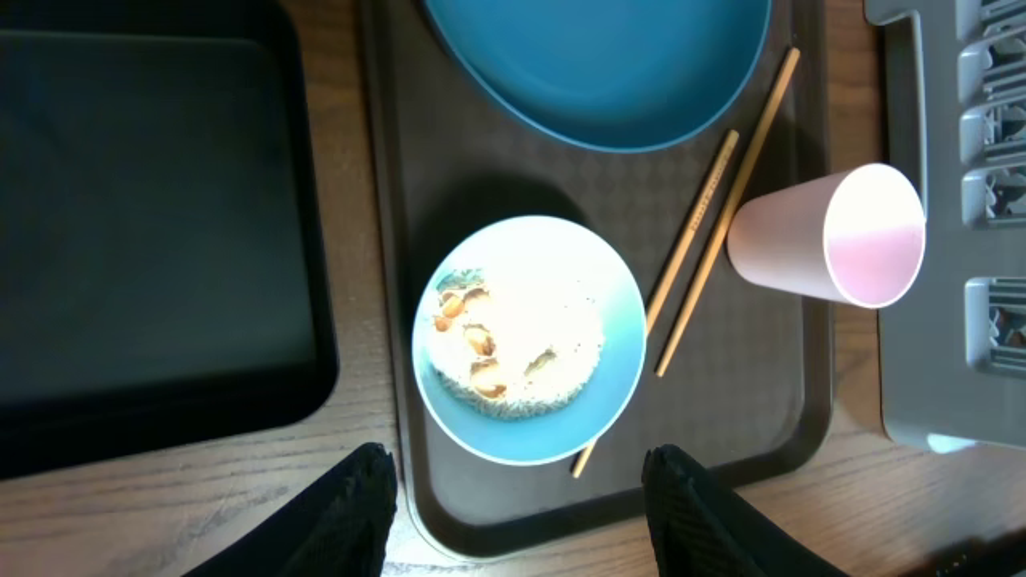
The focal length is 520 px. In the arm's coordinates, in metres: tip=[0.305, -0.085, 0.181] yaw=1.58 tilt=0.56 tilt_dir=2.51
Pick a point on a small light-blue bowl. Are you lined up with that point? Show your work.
Small light-blue bowl: at (542, 246)
Going straight down, the gripper lands at: (386, 348)
Error right in the picture ~ 0.074 m
Error up in the picture ~ 0.054 m
Picture right, in the arm's axes = (cos(yaw), sin(yaw)) = (cos(1.58), sin(1.58)) = (-0.009, 1.000)
Picture up, in the arm's axes = (-sin(yaw), cos(yaw)) = (-1.000, -0.009)
Move = error right * picture right + error up * picture up = 0.074 * (-0.009, 1.000) + 0.054 * (-1.000, -0.009) = (-0.055, 0.074) m
Target = tip + move = (0.305, -0.085) + (-0.055, 0.074) = (0.250, -0.011) m
Distance to move = sqrt((-0.055)**2 + 0.074**2) = 0.092 m
Lined up (within 0.02 m)? 0.092 >= 0.02, so no
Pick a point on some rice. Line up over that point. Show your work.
Rice: at (515, 342)
Going straight down, the gripper lands at: (386, 348)
Error right in the picture ~ 0.066 m
Error up in the picture ~ 0.003 m
Picture right, in the arm's axes = (cos(yaw), sin(yaw)) = (cos(1.58), sin(1.58)) = (-0.009, 1.000)
Picture up, in the arm's axes = (-sin(yaw), cos(yaw)) = (-1.000, -0.009)
Move = error right * picture right + error up * picture up = 0.066 * (-0.009, 1.000) + 0.003 * (-1.000, -0.009) = (-0.004, 0.066) m
Target = tip + move = (0.305, -0.085) + (-0.004, 0.066) = (0.301, -0.019) m
Distance to move = sqrt((-0.004)**2 + 0.066**2) = 0.066 m
Lined up before the move (within 0.02 m)? 0.066 >= 0.02, so no
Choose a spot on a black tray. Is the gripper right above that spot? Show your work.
Black tray: at (472, 169)
Going straight down, the gripper lands at: (386, 348)
Error right in the picture ~ 0.043 m
Error up in the picture ~ 0.097 m
Picture right, in the arm's axes = (cos(yaw), sin(yaw)) = (cos(1.58), sin(1.58)) = (-0.009, 1.000)
Picture up, in the arm's axes = (-sin(yaw), cos(yaw)) = (-1.000, -0.009)
Move = error right * picture right + error up * picture up = 0.043 * (-0.009, 1.000) + 0.097 * (-1.000, -0.009) = (-0.097, 0.042) m
Target = tip + move = (0.305, -0.085) + (-0.097, 0.042) = (0.208, -0.043) m
Distance to move = sqrt((-0.097)**2 + 0.042**2) = 0.106 m
Lined up (within 0.02 m)? 0.106 >= 0.02, so no
